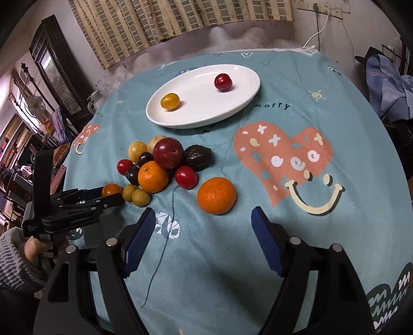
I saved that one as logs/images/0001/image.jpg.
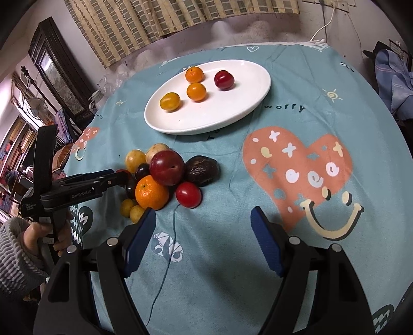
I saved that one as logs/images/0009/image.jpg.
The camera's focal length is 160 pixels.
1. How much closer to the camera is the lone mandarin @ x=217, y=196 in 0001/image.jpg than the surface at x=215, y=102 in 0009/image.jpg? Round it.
11 centimeters
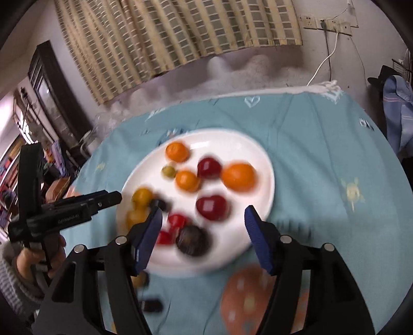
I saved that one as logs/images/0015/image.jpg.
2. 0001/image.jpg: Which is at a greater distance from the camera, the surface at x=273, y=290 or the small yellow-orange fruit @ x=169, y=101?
the small yellow-orange fruit @ x=169, y=101
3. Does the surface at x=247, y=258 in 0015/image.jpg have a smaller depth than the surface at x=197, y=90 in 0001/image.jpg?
yep
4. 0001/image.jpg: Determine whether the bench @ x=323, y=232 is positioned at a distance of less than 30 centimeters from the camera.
yep
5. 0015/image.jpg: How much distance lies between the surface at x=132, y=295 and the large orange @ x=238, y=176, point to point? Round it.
17 centimeters
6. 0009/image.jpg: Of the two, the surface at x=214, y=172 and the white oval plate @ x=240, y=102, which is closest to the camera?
the surface at x=214, y=172
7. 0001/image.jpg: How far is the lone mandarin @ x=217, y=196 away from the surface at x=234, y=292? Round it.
11 centimeters
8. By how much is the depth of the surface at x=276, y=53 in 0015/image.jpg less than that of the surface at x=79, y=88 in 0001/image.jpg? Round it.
41 centimeters
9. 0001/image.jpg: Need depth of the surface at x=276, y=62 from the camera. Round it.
35 centimeters
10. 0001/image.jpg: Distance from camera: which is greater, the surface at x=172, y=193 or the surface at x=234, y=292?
the surface at x=172, y=193
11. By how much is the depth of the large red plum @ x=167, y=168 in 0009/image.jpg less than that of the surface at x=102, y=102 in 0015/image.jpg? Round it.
84 centimeters
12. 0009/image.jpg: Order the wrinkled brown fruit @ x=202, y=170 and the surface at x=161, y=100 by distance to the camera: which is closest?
the wrinkled brown fruit @ x=202, y=170
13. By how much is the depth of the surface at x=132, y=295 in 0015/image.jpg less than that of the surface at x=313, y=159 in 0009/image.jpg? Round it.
12 centimeters
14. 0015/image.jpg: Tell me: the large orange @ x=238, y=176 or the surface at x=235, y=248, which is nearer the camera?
the surface at x=235, y=248
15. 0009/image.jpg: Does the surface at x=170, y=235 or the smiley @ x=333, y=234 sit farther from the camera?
the surface at x=170, y=235
